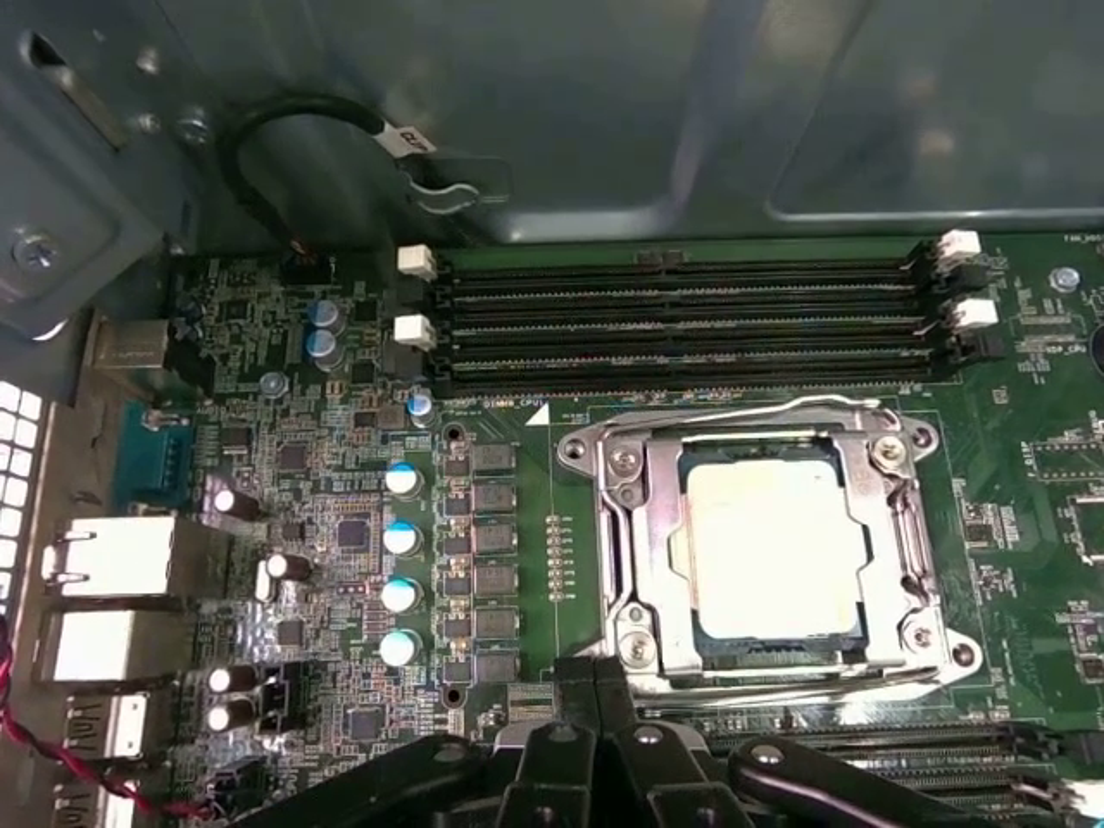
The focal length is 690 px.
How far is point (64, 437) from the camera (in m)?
0.15
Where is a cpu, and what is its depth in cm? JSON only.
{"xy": [771, 549], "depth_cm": 16.8}
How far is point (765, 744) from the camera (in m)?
0.11
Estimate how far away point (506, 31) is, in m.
0.13
